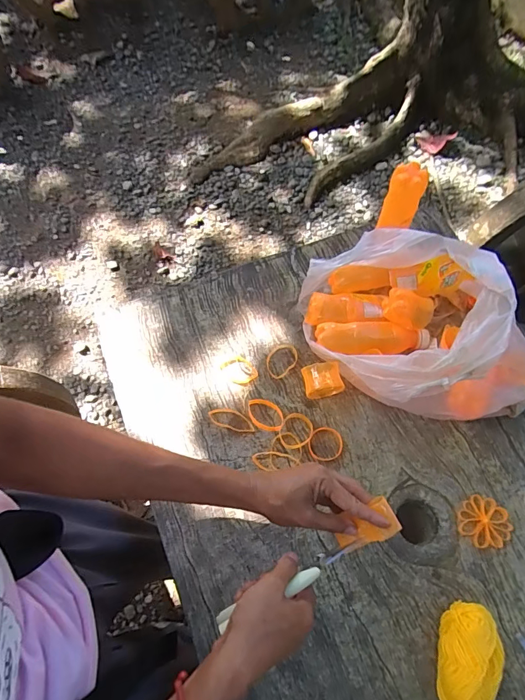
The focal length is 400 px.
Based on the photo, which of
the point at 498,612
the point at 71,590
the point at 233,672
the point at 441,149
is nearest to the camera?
the point at 233,672

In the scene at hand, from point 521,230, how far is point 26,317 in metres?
1.59

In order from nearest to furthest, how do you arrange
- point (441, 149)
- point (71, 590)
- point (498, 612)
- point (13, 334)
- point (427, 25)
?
point (71, 590) < point (498, 612) < point (13, 334) < point (427, 25) < point (441, 149)

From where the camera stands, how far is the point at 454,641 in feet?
1.35

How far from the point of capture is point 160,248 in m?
1.60

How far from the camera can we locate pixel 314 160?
1.80 m

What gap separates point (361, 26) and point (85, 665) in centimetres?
279.6

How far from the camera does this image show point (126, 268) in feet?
5.23

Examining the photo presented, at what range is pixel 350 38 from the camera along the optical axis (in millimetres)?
2162

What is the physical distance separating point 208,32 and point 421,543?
2483 mm

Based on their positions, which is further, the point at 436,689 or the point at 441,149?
the point at 441,149

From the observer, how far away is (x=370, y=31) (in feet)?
7.06

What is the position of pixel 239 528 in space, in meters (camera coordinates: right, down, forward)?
(-0.029, 0.235, 0.505)

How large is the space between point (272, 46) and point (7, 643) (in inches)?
104.26

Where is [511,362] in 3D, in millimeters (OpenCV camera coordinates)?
(333, 21, 526)

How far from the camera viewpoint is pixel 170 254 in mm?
1598

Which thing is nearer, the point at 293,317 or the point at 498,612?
the point at 498,612

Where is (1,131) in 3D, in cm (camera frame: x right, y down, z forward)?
(-111.3, -91.6, 188.0)

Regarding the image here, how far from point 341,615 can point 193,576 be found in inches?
7.37

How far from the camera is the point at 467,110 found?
1.82 m

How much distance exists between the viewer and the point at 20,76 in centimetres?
195.0

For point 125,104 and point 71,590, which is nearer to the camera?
point 71,590

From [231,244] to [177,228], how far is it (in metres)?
0.24
